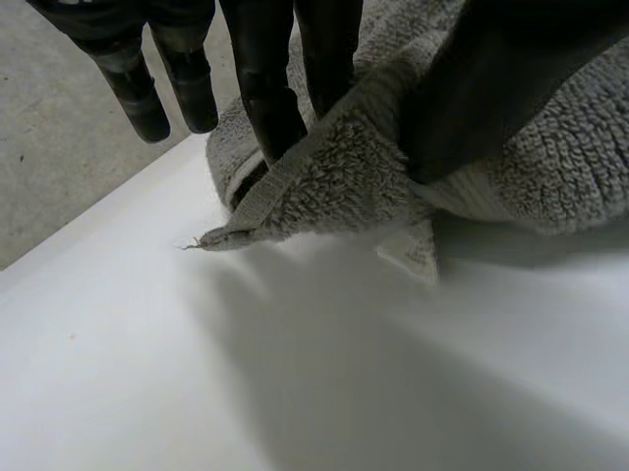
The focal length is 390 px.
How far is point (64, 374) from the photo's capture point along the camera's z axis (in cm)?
29.0

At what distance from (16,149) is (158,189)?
0.196 meters

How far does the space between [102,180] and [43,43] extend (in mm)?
183

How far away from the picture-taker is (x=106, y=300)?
340mm

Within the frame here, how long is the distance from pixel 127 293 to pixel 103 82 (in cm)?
36.0

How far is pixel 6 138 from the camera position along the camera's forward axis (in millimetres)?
491

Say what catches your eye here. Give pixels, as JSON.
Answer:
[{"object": "towel", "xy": [333, 185]}]

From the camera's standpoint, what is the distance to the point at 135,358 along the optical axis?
0.888 ft

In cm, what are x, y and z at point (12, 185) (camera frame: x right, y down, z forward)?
(-40.1, -7.0, 50.5)

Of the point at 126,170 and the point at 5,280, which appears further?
the point at 126,170

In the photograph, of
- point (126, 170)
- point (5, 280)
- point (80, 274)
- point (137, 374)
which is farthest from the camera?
point (126, 170)

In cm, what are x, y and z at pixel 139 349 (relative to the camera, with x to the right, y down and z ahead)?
(-12.7, 8.0, 27.6)

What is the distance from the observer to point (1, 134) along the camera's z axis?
1.602 feet

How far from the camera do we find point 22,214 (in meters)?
0.518

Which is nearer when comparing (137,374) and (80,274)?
(137,374)

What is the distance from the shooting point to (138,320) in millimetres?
302

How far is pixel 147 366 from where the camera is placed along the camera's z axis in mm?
260

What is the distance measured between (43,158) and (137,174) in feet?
0.386
